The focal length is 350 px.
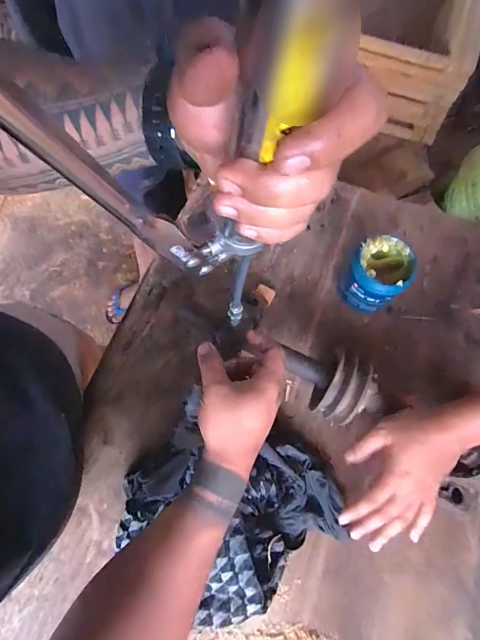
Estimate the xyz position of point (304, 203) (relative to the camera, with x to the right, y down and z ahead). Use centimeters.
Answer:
(3.4, -6.2, 18.5)

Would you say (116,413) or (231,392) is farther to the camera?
(116,413)

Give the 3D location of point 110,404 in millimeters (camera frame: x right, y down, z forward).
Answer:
(-199, 128, 534)

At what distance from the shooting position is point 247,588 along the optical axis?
1.302ft

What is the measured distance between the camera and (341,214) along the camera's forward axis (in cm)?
62.0

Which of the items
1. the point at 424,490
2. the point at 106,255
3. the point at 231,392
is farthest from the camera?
the point at 106,255

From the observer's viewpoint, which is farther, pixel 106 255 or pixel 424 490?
pixel 106 255

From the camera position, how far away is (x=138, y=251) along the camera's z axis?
147.8cm

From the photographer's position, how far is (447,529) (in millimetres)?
476

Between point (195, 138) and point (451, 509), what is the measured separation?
564 millimetres

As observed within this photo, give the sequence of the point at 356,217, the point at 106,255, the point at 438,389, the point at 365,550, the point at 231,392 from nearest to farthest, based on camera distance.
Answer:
1. the point at 231,392
2. the point at 365,550
3. the point at 438,389
4. the point at 356,217
5. the point at 106,255

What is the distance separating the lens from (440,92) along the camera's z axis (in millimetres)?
1432

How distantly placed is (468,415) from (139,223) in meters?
0.41

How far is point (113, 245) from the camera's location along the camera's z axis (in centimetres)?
146.1

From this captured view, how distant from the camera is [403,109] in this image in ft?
5.00

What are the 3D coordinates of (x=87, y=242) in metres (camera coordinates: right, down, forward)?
(-0.635, -0.323, 1.454)

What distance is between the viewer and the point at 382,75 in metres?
1.38

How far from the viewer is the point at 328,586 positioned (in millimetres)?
452

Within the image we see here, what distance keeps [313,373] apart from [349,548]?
0.24 m

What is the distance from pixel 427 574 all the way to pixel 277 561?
0.20m

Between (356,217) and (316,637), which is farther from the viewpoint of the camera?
(356,217)

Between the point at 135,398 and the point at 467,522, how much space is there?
499 millimetres

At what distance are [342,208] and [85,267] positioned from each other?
1.14 metres
